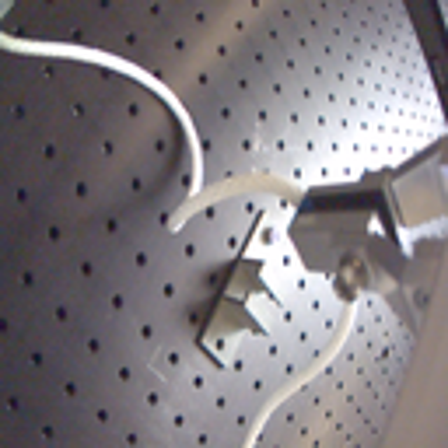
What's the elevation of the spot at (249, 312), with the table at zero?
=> Its height is 28 millimeters.
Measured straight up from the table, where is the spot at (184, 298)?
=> Its height is 0 millimeters.
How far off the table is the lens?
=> The camera is at 211 millimeters.
